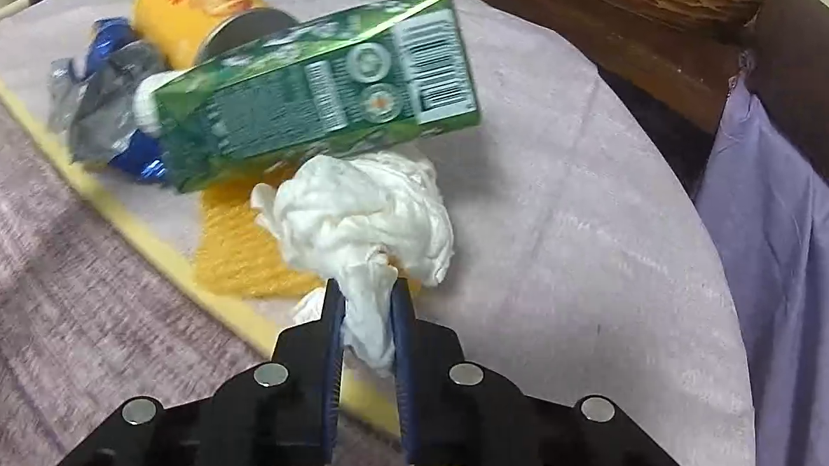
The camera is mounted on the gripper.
the green carton at (374,76) width (real)	0.041 meters.
the orange can at (188,10) ↔ the green carton at (374,76) distance	0.128 meters.
camera-nearest of the white tissue at (343,218) and the orange can at (188,10)	The white tissue.
